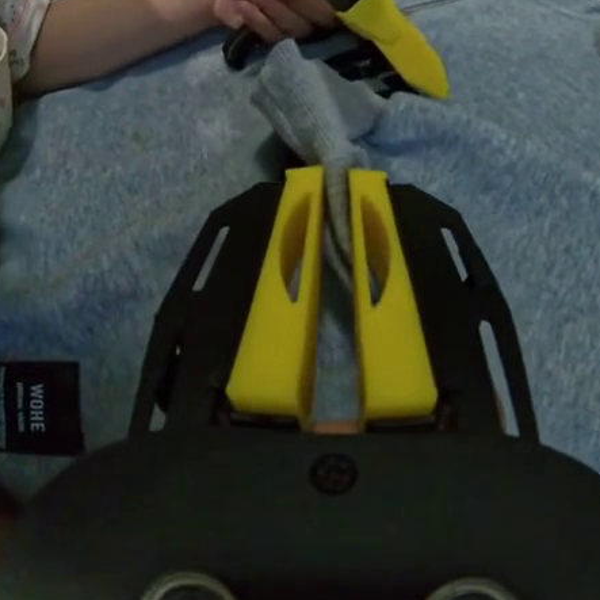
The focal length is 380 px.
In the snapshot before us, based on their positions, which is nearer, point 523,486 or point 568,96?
point 523,486

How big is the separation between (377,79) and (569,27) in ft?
1.03

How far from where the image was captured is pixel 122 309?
0.30 meters

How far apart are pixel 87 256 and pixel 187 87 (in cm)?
22.0

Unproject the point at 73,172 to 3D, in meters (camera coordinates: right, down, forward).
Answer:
(-0.239, -0.116, 0.349)

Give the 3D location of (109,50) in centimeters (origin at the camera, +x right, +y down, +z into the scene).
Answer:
(-24.1, -27.8, 36.2)

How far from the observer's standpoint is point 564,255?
0.874 feet

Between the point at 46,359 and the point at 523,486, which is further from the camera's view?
the point at 46,359

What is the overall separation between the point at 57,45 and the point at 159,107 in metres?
0.17

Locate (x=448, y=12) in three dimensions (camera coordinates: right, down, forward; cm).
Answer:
(19.5, -36.2, 37.6)

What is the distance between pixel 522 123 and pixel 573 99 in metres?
0.09

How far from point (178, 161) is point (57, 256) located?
0.14 meters

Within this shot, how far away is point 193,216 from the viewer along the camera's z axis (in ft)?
1.02

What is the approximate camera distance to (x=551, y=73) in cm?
32.4

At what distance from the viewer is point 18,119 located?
388 millimetres

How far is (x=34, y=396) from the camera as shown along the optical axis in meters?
0.29

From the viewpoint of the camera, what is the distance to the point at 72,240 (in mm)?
321

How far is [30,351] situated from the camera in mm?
298

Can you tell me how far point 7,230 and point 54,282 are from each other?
102 millimetres

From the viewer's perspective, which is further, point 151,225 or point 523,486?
point 151,225

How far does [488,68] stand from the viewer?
33.8 cm
